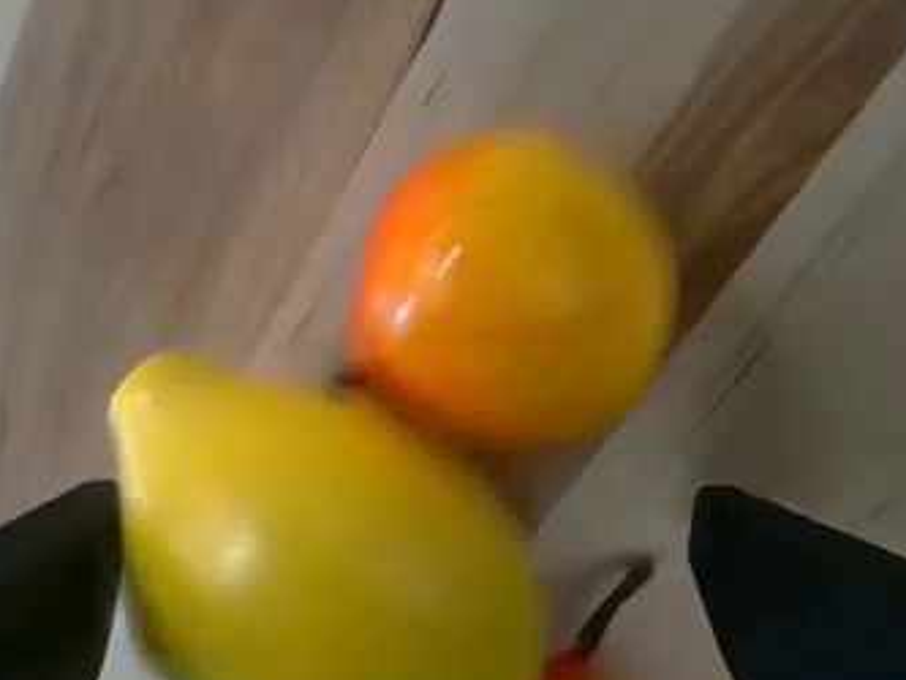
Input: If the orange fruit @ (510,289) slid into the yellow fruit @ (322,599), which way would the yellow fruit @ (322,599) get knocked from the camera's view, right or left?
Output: left
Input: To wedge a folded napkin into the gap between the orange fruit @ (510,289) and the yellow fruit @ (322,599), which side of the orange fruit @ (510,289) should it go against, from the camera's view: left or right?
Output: left
